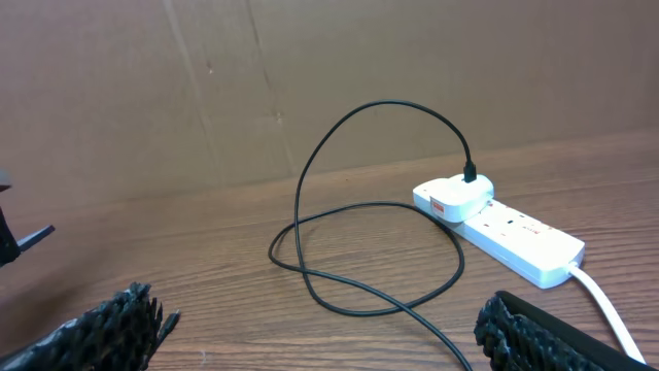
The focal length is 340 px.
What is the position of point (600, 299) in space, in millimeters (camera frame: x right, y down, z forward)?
(216, 91, 261)

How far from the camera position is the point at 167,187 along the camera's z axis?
27.78 inches

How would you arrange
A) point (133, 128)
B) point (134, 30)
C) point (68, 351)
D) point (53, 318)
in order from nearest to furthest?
point (68, 351), point (53, 318), point (134, 30), point (133, 128)

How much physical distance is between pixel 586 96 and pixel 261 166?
575 millimetres

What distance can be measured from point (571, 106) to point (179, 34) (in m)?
0.667

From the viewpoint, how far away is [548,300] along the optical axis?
29.2cm

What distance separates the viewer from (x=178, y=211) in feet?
2.029

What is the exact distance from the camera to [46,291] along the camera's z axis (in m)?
0.471

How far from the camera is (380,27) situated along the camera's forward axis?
525 millimetres

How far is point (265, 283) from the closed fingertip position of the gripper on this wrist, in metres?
0.314

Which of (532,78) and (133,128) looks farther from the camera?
(133,128)

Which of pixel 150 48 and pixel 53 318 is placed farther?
pixel 150 48

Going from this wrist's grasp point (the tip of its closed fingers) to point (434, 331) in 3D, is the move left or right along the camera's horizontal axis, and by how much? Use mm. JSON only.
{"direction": "right", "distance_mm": 88}

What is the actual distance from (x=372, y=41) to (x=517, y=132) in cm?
29.5

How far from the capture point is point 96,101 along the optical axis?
635 mm

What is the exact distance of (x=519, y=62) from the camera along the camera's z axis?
20.70 inches

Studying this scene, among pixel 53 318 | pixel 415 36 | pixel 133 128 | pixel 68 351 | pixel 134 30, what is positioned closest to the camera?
pixel 68 351

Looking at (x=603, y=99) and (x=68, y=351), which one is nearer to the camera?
(x=68, y=351)

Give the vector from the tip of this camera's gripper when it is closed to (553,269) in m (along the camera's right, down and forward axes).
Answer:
(0.199, 0.040, 0.195)

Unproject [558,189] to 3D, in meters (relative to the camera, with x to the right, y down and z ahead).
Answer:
(0.305, 0.007, 0.436)

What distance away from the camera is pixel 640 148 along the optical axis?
484mm

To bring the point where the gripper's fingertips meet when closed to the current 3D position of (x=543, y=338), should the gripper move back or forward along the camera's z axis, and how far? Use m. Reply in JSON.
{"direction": "back", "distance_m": 0.023}

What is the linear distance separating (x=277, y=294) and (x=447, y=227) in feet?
0.707

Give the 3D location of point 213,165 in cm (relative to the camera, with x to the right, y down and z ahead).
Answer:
(-22.6, -3.7, 67.0)

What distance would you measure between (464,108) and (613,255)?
0.319m

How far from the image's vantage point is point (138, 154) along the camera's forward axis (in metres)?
0.676

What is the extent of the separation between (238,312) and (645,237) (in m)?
0.422
